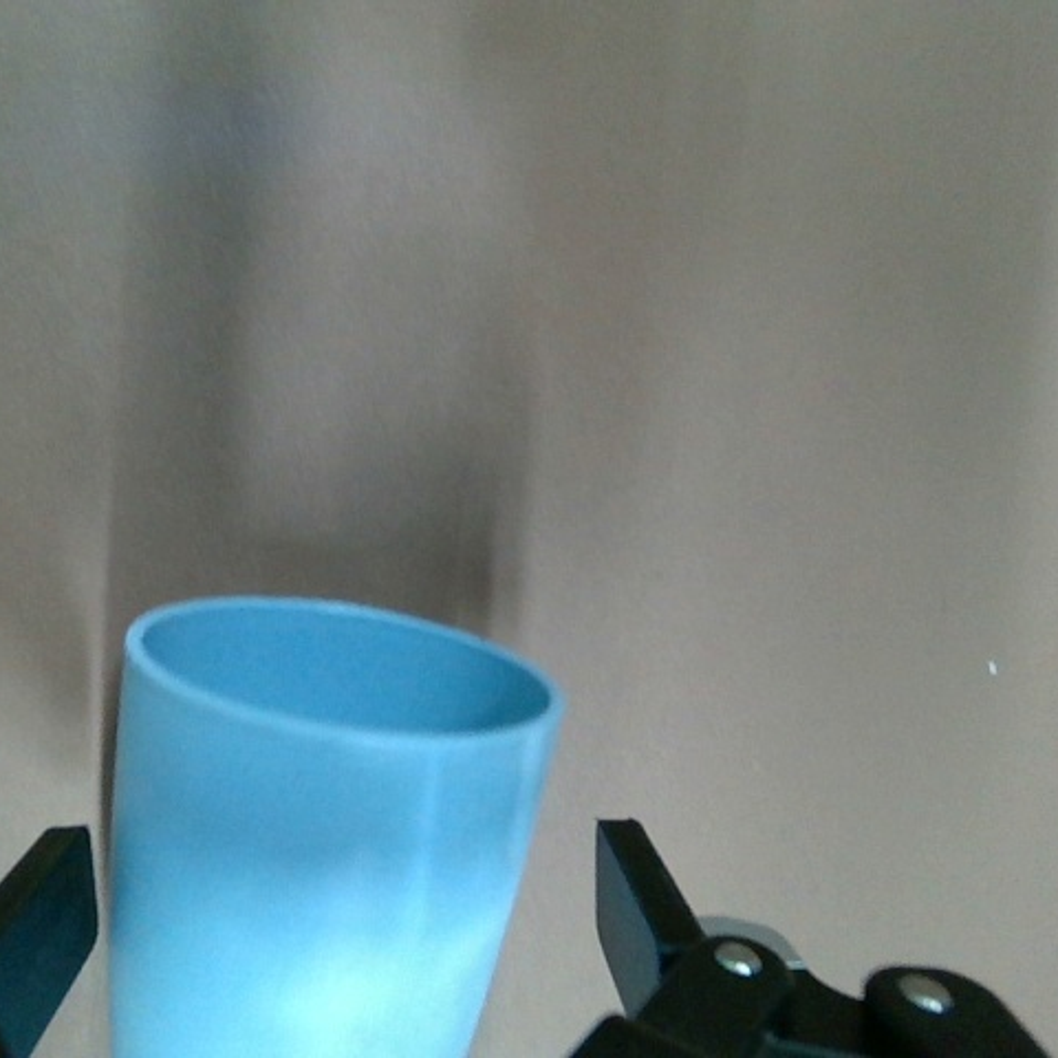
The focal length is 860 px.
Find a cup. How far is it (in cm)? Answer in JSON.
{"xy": [333, 761], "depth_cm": 12.1}
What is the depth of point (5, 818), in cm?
17.4
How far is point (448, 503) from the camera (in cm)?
19.1
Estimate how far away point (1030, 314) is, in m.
0.22
